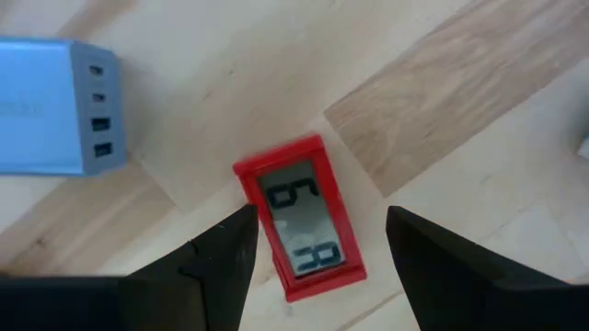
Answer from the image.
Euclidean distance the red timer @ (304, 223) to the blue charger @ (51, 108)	4 inches.
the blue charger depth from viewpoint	4 inches.
